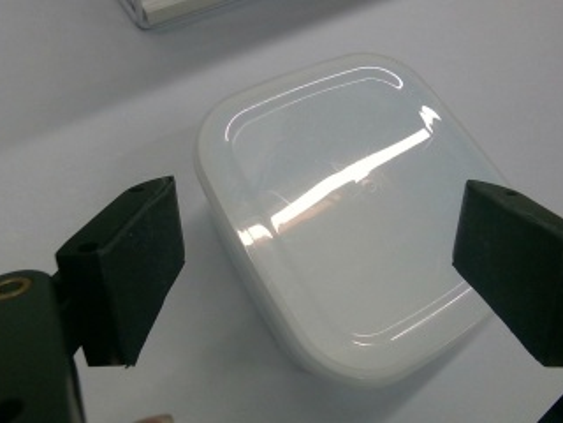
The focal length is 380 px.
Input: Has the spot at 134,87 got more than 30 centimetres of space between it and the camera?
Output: Nope.
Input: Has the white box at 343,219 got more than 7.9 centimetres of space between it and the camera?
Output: Yep.
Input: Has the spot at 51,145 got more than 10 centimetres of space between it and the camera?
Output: Yep.
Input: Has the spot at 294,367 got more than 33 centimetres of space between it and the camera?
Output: Nope.
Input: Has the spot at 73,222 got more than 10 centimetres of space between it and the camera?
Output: Yep.
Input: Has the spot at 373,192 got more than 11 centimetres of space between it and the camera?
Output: Yep.
